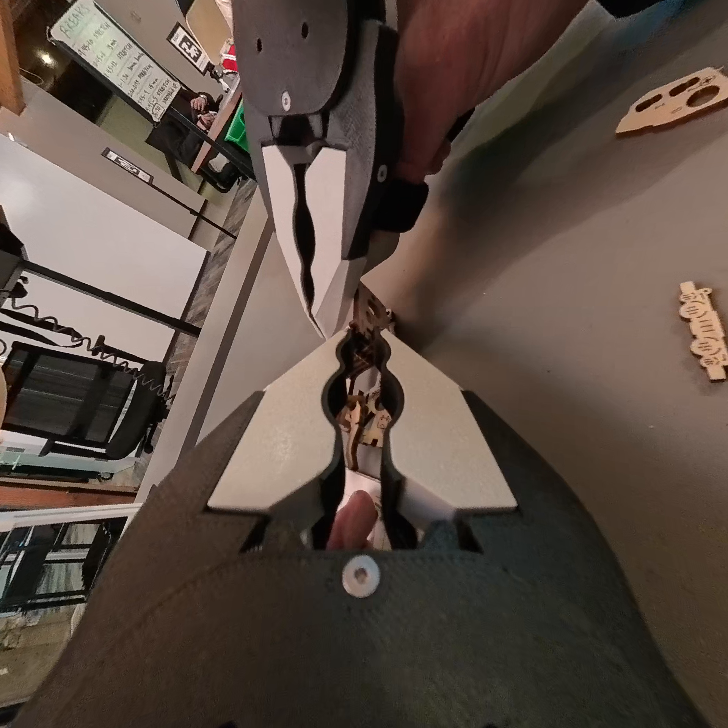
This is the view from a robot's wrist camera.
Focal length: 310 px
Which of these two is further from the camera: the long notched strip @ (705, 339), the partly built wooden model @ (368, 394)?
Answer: partly built wooden model
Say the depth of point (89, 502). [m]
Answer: 1.832
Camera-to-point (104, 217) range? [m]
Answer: 3.627
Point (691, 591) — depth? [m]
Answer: 0.078
